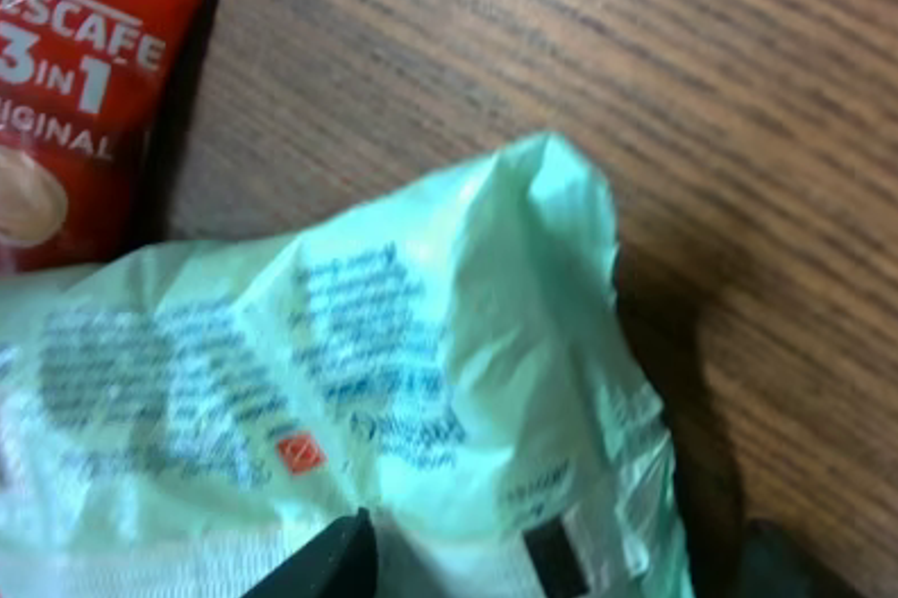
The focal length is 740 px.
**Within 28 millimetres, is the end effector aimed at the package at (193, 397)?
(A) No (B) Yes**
A

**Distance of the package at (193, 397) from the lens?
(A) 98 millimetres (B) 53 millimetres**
A

